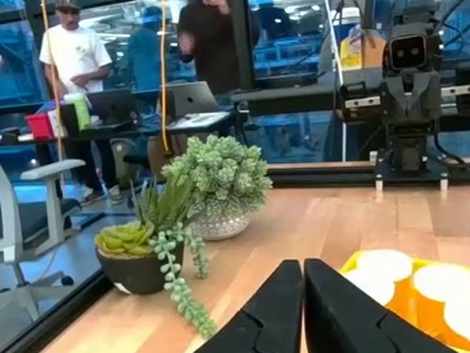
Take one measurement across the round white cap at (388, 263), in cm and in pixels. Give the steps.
True size ≈ 4.5 cm
Endpoints: (361, 254), (412, 271)
Size in pixels = √((412 - 361)² + (271 - 254)²) = 54 px
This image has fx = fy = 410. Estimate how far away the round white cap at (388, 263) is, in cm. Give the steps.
Distance from the camera = focal length · true size / size in pixels = 410 · 4.5 / 54 = 34.2 cm
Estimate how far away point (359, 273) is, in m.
0.332
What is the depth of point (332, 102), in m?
1.122
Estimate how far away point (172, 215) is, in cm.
47.3
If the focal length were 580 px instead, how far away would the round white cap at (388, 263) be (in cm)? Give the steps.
Distance from the camera = focal length · true size / size in pixels = 580 · 4.5 / 54 = 48.3 cm
